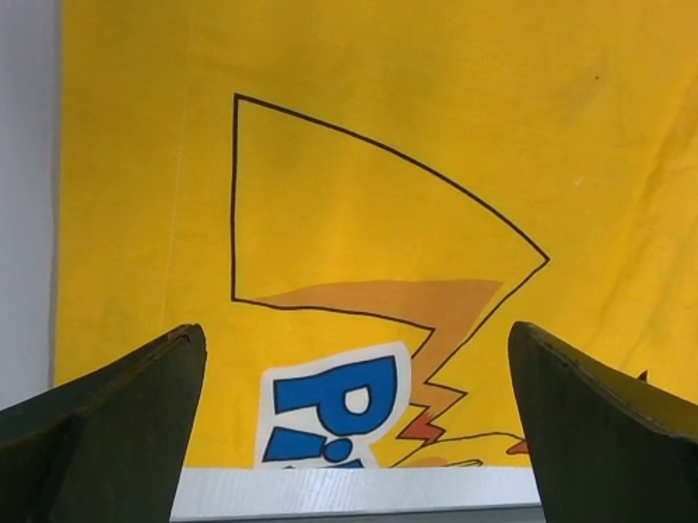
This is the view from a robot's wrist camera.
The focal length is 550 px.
**Question:** Which is at a greater distance from the camera, the spot at <260, 376> or the spot at <543, 348>?
Options: the spot at <543, 348> | the spot at <260, 376>
**Answer:** the spot at <260, 376>

**Question:** how far away is the spot at <490, 176> from the camera in this shot
Options: 41.7 cm | 24.8 cm
**Answer:** 24.8 cm

**Question:** Along the viewing direction, how far away is the spot at <486, 253>?
Options: 5.9 cm | 12.5 cm | 2.8 cm | 26.8 cm
**Answer:** 26.8 cm

**Question:** How far back from the lens is the spot at <507, 130>?
Options: 24.0 cm | 33.8 cm | 47.6 cm | 17.0 cm
**Answer:** 24.0 cm

**Question:** How far off is the spot at <495, 132> from whoever took this picture?
Options: 6.0 cm | 9.5 cm | 23.9 cm | 15.0 cm
**Answer:** 23.9 cm

